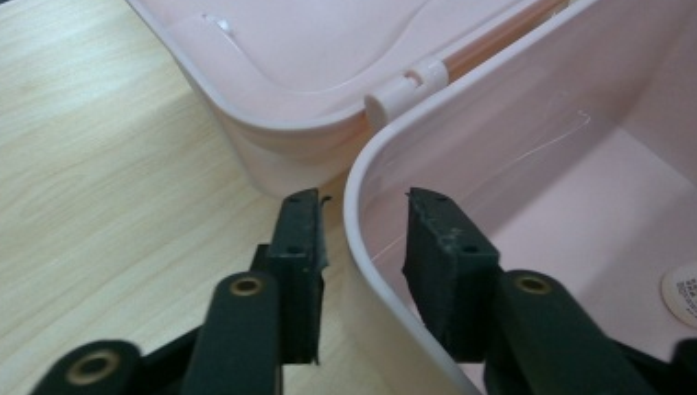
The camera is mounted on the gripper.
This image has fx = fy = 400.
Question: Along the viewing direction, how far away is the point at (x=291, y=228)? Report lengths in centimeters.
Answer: approximately 8.4 centimeters

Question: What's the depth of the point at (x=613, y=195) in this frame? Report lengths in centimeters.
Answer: approximately 23.2 centimeters

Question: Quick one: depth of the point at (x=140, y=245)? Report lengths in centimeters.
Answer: approximately 20.5 centimeters

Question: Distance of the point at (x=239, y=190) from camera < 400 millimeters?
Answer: yes

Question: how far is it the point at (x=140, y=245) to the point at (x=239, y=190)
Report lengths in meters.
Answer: approximately 0.059 meters

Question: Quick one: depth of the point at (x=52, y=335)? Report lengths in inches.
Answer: approximately 7.2 inches

